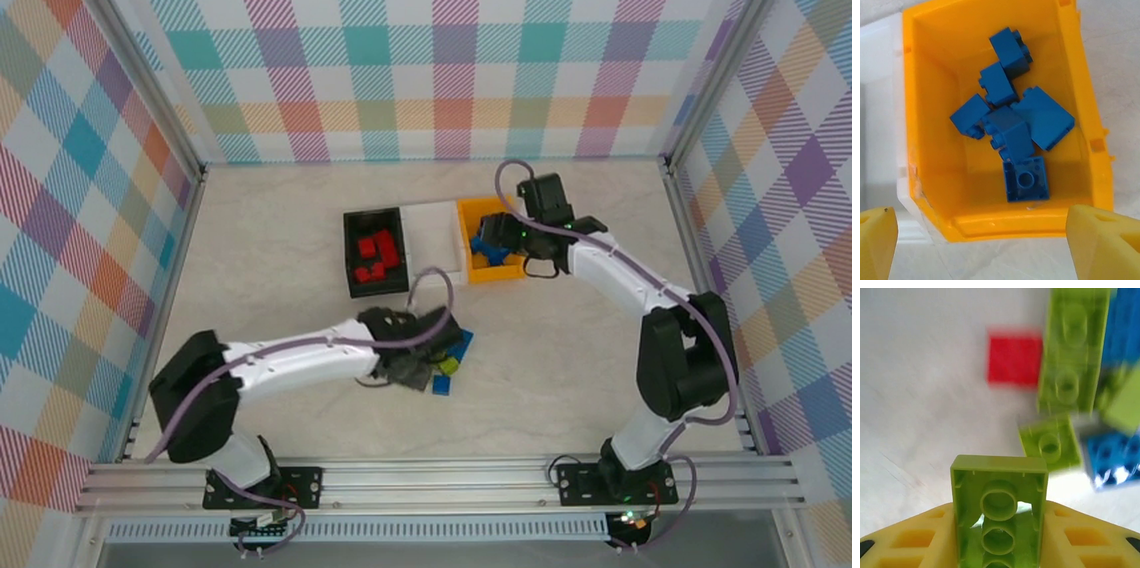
[request] What lateral offset separates the orange-yellow container at pixel (933, 127) from the gripper's fingertips?
[reply] It comes to 3.4 cm to the left.
[request] Along the gripper's forward direction, how far do the fingertips have left to the orange-yellow container at pixel (933, 127)?
[reply] 10.4 cm in the pointing direction.
